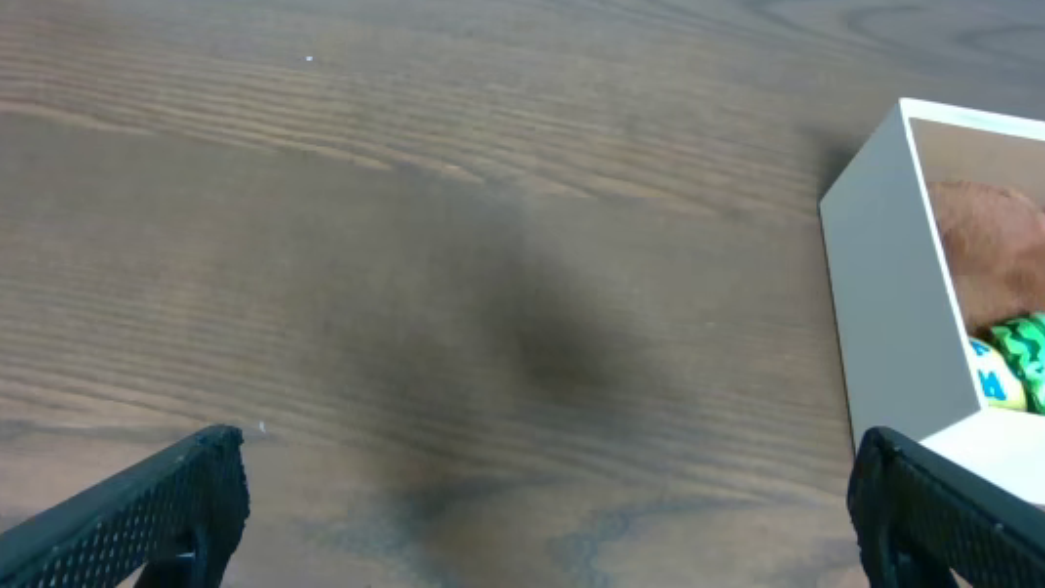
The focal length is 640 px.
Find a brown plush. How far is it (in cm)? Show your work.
Pixel: (1001, 247)
Edges: (987, 186), (1022, 314)
Span in pixels = √((1022 - 987)² + (314 - 186)²) = 133 px
Real span ≈ 7.0 cm
Depth = focal length × real span / span in pixels = 640 × 7.0 / 133 = 33.7 cm
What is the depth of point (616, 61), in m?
0.498
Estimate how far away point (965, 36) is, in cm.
56.7
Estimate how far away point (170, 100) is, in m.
0.429
